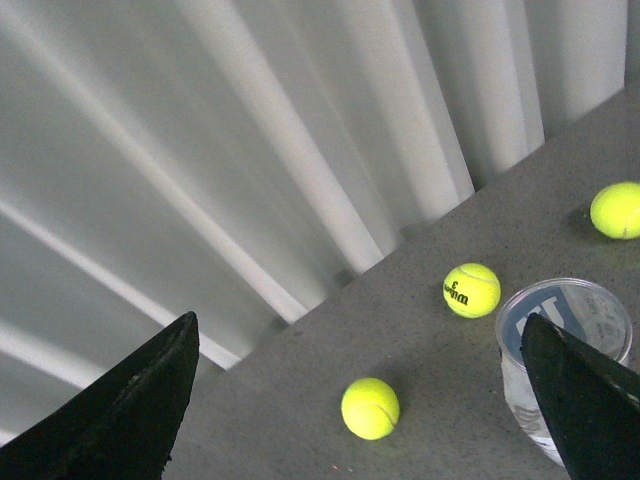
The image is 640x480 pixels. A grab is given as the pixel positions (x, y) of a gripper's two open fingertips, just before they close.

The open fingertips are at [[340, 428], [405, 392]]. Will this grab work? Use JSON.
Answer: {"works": true}

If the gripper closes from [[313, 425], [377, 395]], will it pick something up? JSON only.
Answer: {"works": false, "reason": "finger_hits_object"}

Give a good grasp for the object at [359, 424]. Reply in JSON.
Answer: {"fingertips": [[345, 438], [397, 382]]}

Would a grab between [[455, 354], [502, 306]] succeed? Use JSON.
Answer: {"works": false, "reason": "misses"}

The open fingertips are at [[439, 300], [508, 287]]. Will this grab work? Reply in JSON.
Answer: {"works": true}

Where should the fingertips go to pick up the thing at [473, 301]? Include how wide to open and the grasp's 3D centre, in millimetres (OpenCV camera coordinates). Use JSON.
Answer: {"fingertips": [[439, 305], [508, 281]], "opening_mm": 89, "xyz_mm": [197, 61, 510]}

